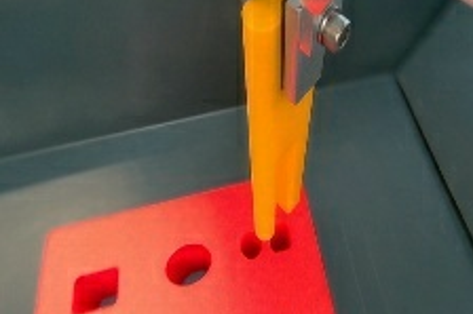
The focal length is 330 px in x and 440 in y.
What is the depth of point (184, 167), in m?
0.371
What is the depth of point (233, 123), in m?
0.400
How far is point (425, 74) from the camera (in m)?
0.395
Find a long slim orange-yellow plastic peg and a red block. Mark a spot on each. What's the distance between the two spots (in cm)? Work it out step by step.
Long slim orange-yellow plastic peg: at (279, 127), depth ~ 16.6 cm
Red block: at (123, 312), depth ~ 25.4 cm
Offset in the image plane ~ 15.9 cm
Depth offset = 25.4 - 16.6 = 8.8 cm
Total distance = sqrt(offset in the image plane**2 + depth offset**2) = sqrt(15.9**2 + 8.8**2) = 18.2 cm
